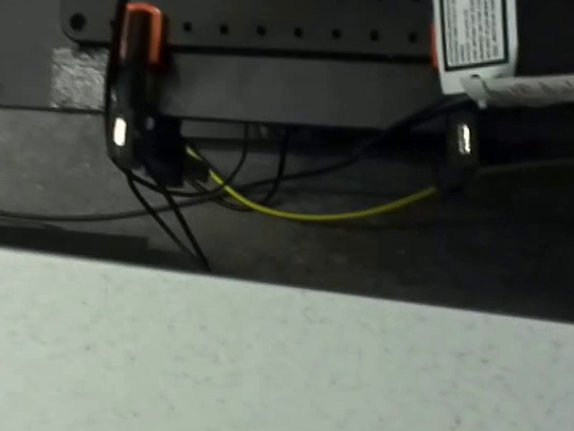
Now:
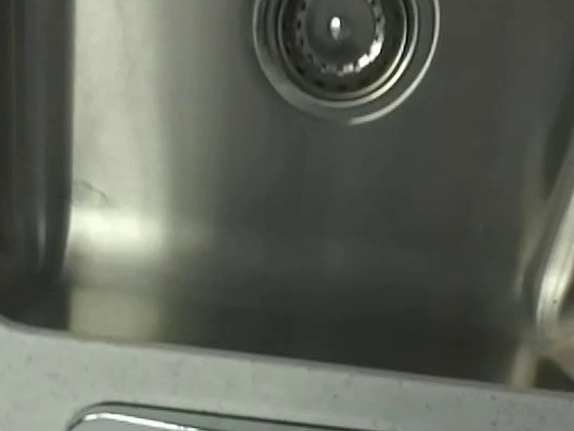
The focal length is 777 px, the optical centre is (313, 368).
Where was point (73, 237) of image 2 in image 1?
out of view
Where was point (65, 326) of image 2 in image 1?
out of view
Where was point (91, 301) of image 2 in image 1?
out of view
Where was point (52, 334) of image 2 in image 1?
out of view
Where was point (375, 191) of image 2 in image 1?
out of view
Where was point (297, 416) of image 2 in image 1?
out of view
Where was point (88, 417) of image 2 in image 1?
out of view
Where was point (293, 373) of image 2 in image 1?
out of view
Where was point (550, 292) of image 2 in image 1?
out of view
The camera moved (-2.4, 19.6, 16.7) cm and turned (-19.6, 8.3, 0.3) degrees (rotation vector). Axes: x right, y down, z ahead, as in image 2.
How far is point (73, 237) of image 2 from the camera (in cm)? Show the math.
In image 1: out of view, so can't triangulate
Depth: about 52.1 cm
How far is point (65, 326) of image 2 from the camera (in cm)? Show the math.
In image 1: out of view, so can't triangulate
Depth: about 43.3 cm
